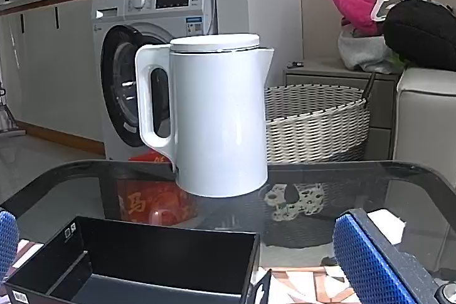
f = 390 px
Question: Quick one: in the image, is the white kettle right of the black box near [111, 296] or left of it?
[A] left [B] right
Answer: B

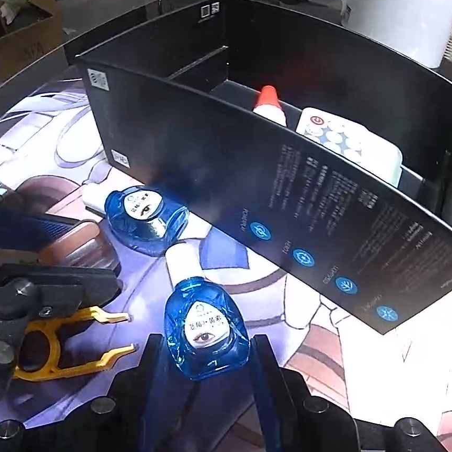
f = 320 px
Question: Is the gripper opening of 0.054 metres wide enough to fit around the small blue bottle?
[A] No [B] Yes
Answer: B

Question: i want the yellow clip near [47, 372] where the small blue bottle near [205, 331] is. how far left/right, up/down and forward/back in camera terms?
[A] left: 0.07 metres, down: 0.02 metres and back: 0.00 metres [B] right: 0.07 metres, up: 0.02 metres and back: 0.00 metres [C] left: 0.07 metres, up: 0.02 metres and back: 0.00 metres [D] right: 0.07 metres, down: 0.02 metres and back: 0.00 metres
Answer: B

